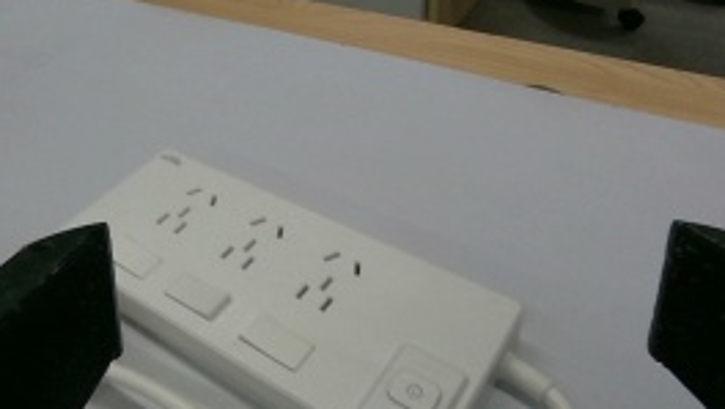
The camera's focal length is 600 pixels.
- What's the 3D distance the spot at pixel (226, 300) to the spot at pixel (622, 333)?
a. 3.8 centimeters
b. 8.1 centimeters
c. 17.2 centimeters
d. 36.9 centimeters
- c. 17.2 centimeters
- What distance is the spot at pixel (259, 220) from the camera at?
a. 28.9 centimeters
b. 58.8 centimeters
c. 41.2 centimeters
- a. 28.9 centimeters
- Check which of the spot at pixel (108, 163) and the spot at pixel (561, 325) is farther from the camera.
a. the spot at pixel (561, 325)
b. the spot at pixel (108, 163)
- b. the spot at pixel (108, 163)
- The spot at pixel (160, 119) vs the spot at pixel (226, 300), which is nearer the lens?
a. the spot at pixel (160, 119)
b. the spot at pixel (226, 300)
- b. the spot at pixel (226, 300)
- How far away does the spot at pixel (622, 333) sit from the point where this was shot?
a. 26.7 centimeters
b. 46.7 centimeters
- a. 26.7 centimeters
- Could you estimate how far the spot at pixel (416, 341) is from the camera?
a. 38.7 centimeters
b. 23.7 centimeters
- b. 23.7 centimeters
